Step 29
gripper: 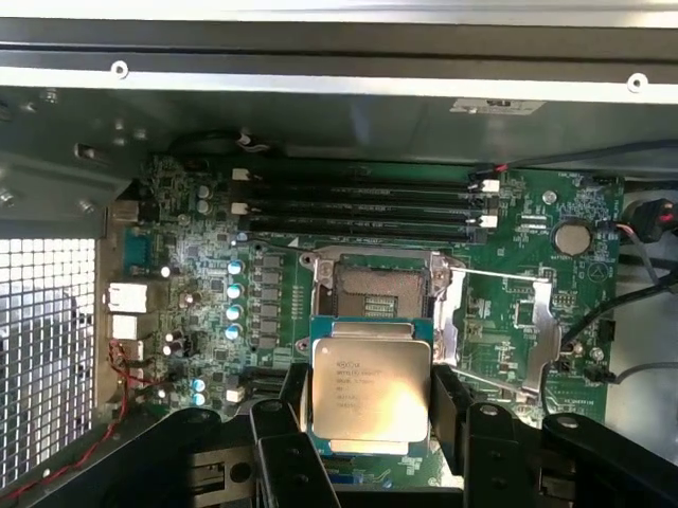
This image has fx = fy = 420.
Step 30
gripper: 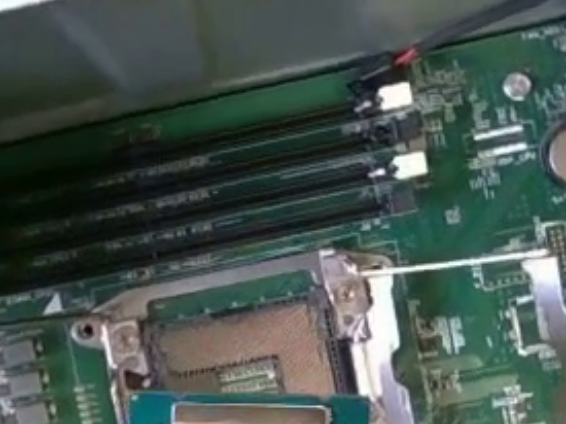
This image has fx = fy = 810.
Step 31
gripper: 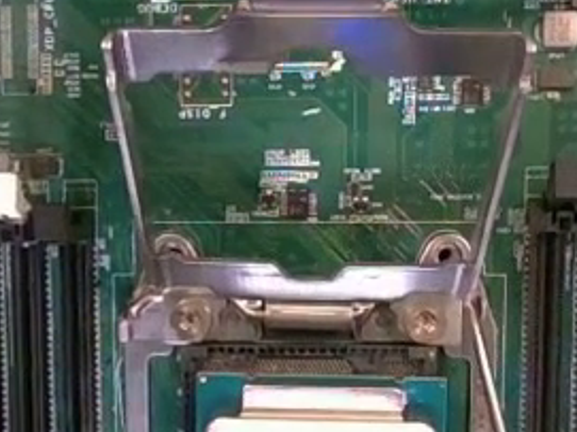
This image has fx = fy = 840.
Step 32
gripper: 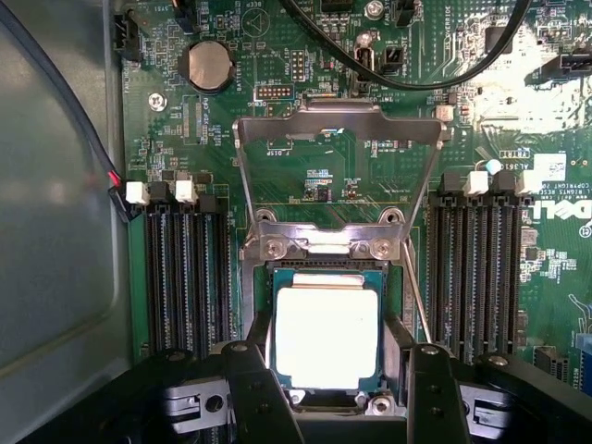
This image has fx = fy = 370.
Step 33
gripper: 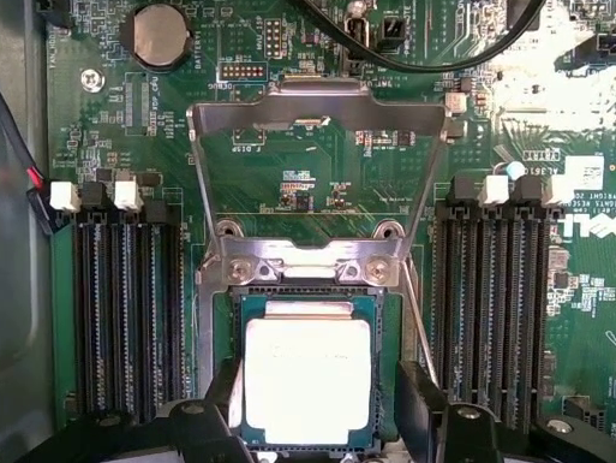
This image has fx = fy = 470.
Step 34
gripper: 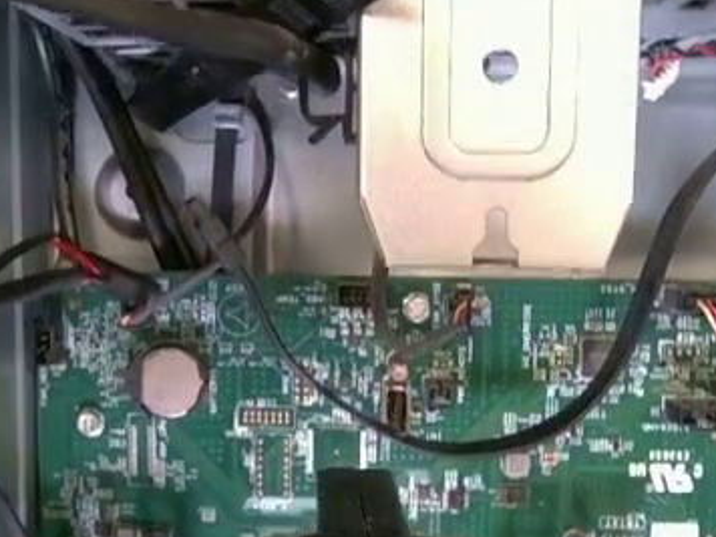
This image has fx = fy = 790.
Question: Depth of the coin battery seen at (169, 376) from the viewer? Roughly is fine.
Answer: 22 centimetres

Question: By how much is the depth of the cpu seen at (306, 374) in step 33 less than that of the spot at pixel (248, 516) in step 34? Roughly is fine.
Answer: 7 centimetres

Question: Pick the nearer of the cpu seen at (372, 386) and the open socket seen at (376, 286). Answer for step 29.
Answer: The cpu

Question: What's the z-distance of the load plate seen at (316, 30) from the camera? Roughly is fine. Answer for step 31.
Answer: 12 centimetres

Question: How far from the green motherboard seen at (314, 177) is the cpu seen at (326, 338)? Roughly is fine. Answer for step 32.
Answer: 7 centimetres

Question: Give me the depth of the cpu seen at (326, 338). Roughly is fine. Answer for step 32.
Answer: 15 centimetres

